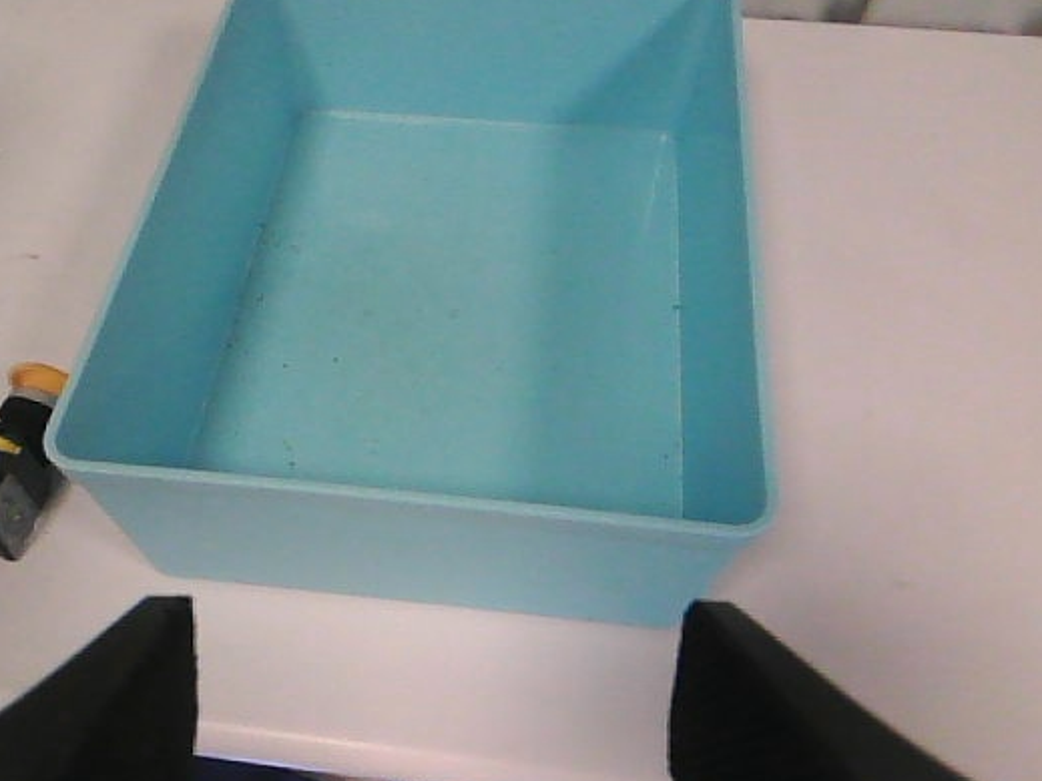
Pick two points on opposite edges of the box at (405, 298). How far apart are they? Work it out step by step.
Physical size ≈ 23.8 cm
Edges: (109, 298), (753, 298)
Size in the image = 753 − 109 = 644 px
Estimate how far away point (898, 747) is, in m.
0.083
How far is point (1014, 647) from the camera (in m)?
0.395
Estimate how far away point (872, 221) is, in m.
0.517
